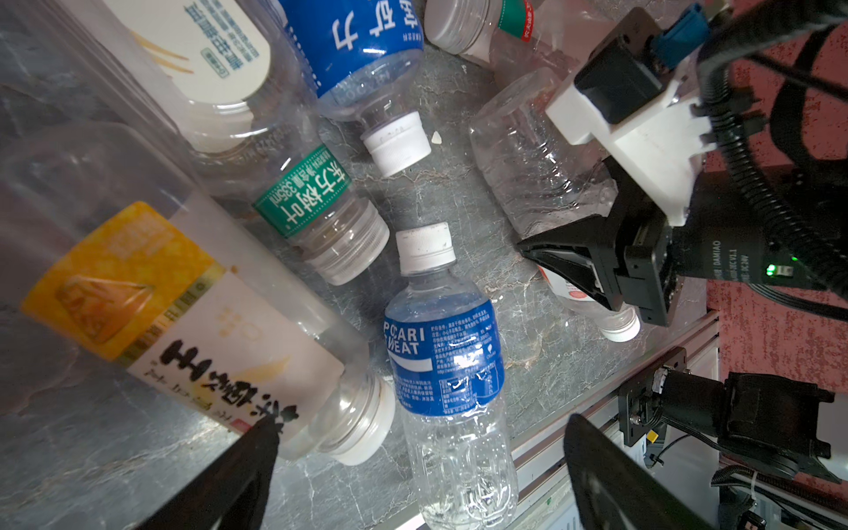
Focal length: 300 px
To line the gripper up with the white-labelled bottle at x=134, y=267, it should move 3 in to the left and 2 in up.
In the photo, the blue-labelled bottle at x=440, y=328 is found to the right of the gripper.
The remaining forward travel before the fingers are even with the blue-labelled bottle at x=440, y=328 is 2 in.
